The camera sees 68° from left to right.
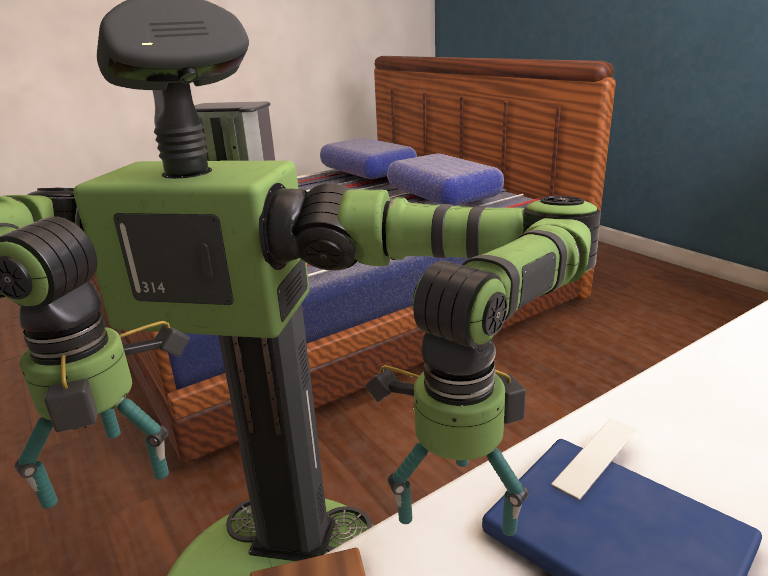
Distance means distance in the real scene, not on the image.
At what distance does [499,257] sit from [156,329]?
564 mm

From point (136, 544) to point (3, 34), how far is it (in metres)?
2.749

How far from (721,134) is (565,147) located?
949 mm

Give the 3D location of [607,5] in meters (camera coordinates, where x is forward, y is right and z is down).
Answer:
(3.224, 1.261, -1.594)

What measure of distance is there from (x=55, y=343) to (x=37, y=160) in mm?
3309

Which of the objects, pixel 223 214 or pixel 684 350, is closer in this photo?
pixel 223 214

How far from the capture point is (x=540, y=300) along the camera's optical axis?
262.6 centimetres

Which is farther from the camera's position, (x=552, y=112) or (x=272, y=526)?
(x=552, y=112)

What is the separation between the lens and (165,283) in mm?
812

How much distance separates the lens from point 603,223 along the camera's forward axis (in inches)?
143.33

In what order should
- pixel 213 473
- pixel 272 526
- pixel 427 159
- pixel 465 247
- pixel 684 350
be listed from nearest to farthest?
pixel 465 247 → pixel 684 350 → pixel 272 526 → pixel 213 473 → pixel 427 159

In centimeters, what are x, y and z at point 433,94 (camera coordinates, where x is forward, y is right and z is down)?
(326.2, 28.3, -110.4)

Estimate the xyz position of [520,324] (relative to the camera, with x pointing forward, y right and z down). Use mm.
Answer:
(2711, 647, 173)

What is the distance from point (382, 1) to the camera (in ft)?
13.477

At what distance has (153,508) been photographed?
176.0 centimetres

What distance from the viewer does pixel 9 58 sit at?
3.010 meters

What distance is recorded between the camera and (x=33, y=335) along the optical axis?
486 millimetres

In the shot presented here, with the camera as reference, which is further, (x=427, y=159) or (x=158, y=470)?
(x=427, y=159)

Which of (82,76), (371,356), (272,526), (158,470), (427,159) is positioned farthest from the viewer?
(82,76)

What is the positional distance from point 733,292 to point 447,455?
296.2 cm

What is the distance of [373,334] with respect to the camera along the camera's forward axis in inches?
82.85

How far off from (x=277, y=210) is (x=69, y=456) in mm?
1717

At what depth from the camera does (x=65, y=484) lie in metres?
1.873
